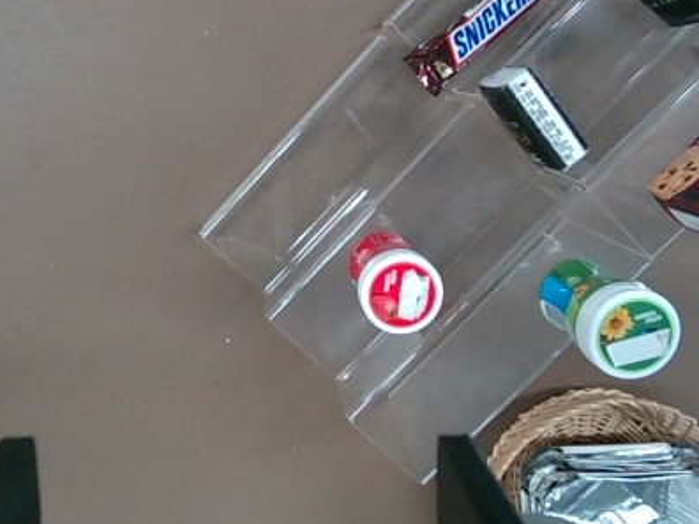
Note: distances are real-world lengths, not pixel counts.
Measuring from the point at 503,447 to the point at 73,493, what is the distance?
1.266ft

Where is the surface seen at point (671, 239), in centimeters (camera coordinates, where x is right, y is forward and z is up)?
(23.7, 54.7, 1.8)

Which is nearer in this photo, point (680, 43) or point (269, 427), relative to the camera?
point (680, 43)

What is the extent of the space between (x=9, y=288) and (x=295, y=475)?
11.98 inches

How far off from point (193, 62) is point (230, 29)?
0.041 metres

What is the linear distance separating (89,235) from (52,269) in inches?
1.77

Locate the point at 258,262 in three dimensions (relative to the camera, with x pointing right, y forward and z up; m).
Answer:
(-0.078, 0.602, 0.000)

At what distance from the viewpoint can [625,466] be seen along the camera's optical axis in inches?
24.08

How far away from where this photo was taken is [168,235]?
59.1 cm

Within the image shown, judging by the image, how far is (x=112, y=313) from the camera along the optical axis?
60.3 centimetres

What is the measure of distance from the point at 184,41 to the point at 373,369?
305mm

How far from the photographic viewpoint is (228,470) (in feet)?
2.122

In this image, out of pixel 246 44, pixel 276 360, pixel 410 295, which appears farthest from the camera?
pixel 276 360

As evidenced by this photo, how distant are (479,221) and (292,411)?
236 millimetres

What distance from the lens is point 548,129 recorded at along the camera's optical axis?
0.450m

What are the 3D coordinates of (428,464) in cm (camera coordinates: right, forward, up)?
(6.0, 57.6, -15.9)

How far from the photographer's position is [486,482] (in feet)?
0.408

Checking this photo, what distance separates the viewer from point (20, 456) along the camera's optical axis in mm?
129

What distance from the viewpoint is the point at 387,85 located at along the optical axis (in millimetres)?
572

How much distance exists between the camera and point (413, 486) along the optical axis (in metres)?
0.685

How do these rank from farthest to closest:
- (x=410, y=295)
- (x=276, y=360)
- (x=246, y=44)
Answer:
(x=276, y=360) > (x=246, y=44) > (x=410, y=295)

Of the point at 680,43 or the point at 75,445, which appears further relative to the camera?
the point at 75,445

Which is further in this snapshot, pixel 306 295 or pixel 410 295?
pixel 306 295
